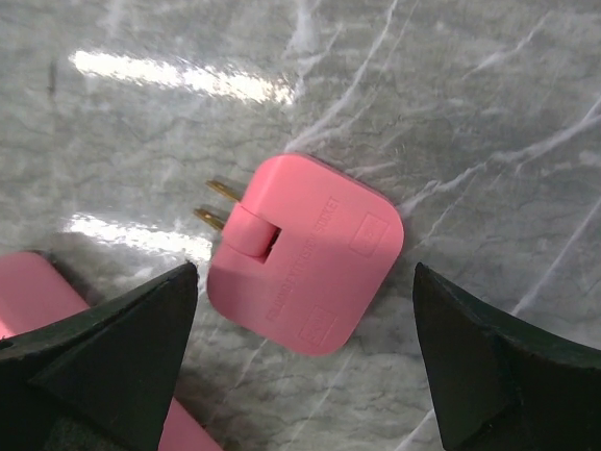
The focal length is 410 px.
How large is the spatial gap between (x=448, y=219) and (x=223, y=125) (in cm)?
9.0

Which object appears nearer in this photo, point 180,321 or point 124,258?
point 180,321

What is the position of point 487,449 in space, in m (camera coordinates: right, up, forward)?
(0.038, -0.045, 0.081)

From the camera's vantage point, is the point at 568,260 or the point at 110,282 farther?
the point at 110,282

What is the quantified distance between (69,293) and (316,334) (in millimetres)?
96

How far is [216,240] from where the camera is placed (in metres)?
0.162

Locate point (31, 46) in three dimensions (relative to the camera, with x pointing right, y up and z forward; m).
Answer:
(-0.099, 0.066, 0.153)

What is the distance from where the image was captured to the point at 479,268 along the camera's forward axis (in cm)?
15.3

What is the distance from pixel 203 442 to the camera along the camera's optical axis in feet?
0.511

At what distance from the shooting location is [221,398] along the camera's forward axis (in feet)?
0.586

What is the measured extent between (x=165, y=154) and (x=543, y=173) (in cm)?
13.9

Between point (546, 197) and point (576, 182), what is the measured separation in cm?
1.1

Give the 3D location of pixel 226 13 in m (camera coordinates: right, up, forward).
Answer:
(-0.026, 0.074, 0.143)

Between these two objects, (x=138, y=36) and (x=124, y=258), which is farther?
(x=124, y=258)

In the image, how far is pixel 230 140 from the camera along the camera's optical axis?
153mm

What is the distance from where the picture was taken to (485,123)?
141 millimetres

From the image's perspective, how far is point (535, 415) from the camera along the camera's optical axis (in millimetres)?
62

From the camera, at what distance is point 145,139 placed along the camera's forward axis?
0.514 feet

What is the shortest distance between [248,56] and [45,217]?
10.4 cm

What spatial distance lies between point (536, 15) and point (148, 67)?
0.445 feet

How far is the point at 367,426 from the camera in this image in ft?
0.570
